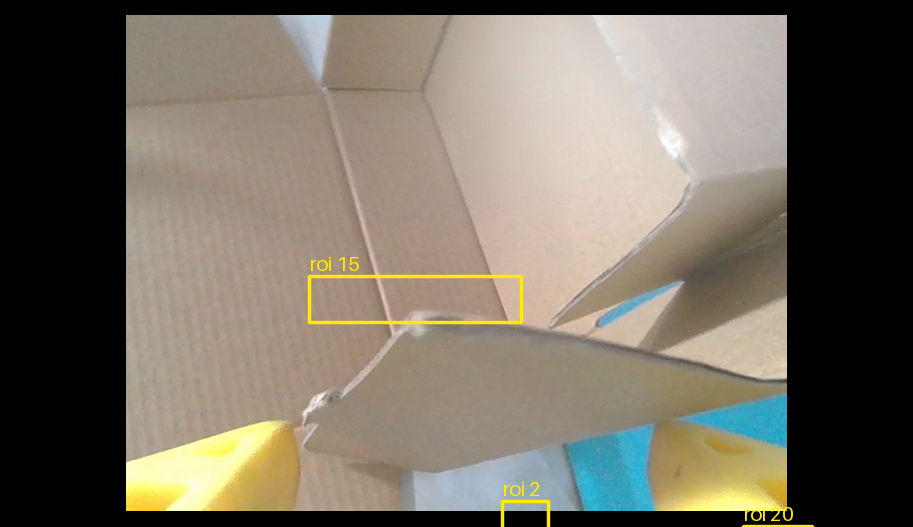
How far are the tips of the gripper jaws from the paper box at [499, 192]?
5.3 inches

